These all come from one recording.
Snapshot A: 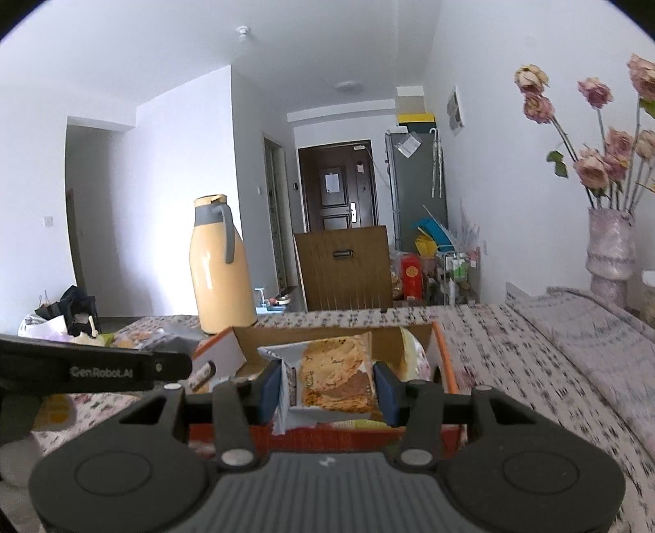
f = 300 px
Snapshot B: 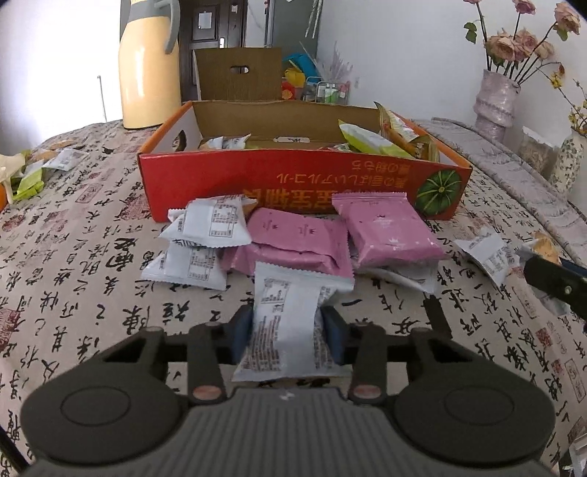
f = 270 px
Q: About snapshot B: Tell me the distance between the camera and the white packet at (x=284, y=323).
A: Around 0.13 m.
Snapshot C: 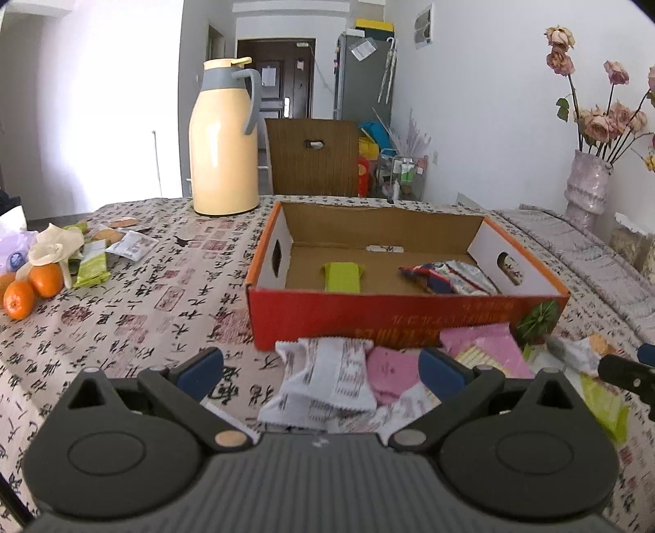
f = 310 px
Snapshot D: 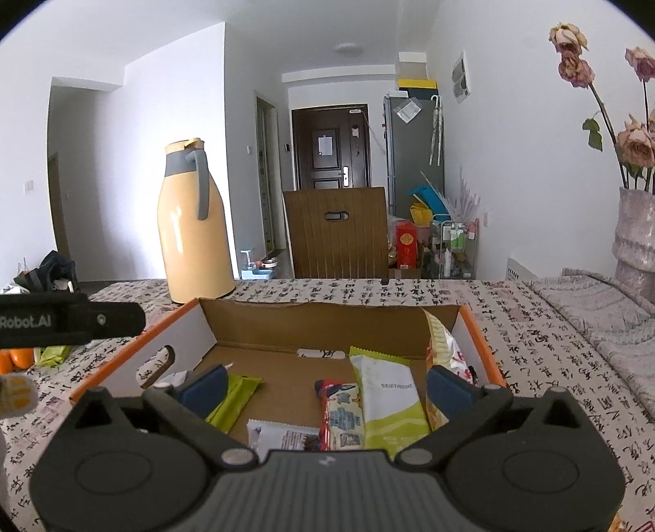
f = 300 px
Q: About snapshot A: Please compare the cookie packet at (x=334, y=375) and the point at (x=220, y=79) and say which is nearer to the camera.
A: The cookie packet at (x=334, y=375).
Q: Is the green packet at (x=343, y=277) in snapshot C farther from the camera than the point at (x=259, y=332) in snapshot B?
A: Yes.
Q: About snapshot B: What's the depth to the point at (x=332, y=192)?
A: Around 0.24 m.
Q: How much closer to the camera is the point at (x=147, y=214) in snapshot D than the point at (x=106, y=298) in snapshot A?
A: 0.62 m.
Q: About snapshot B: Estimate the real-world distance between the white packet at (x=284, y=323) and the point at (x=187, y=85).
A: Around 4.25 m.
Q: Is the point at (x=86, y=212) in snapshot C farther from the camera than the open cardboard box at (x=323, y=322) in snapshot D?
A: Yes.
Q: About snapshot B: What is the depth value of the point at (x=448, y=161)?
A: Around 0.27 m.
